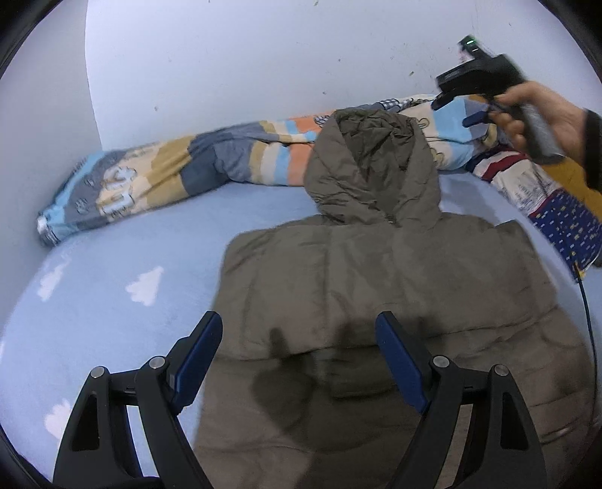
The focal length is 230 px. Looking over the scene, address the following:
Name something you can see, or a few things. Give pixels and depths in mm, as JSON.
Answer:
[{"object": "pale blue bedsheet", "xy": [113, 263], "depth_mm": 362}, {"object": "striped patchwork quilt", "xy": [169, 173], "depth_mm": 485}, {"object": "white wall", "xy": [245, 56], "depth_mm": 662}, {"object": "olive-brown hooded puffer jacket", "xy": [376, 286], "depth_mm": 182}]

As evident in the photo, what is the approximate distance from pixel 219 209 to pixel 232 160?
131 millimetres

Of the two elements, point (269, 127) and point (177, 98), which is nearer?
point (269, 127)

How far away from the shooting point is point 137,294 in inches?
11.87

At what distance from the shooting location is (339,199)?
0.35 meters

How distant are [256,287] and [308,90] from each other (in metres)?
0.92

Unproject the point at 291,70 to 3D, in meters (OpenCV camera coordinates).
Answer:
(-0.037, -0.738, 0.727)

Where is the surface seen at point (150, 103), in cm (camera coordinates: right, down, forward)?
(-66.0, -65.3, 69.8)

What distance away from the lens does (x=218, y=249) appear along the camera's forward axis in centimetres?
37.5

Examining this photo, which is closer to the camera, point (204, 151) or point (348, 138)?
point (348, 138)

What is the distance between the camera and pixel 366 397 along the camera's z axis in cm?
15.6

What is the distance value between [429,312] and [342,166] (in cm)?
26.6

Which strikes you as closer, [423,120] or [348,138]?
[348,138]

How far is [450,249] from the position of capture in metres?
0.22

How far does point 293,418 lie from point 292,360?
5.3 cm

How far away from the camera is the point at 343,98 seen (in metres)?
0.83

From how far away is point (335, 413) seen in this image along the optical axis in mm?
150

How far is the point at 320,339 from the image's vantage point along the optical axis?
172mm
